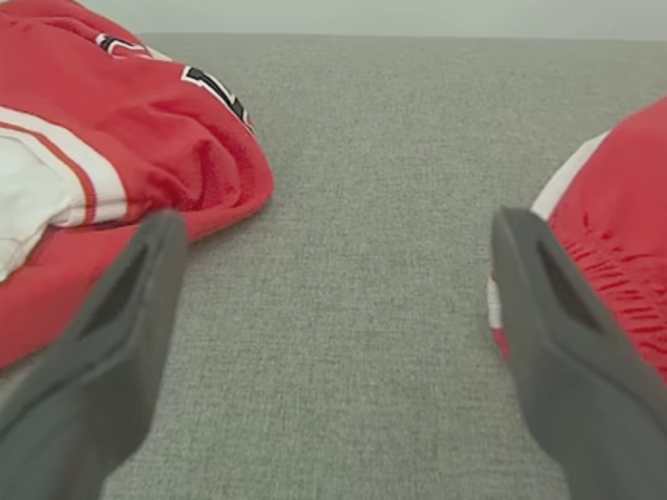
Guess how far pixel (223, 119) is from the lens.

31 cm

From the camera, how far is pixel (246, 460)?

22 cm

Find the depth of pixel (564, 8).

63 cm

Need the camera-distance difference: pixel (619, 159) minus pixel (641, 423).

16 cm

How far from the camera would you say pixel (465, 107) is?

38 cm

Tell me the distance from the viewpoint to pixel (558, 378).

9 cm

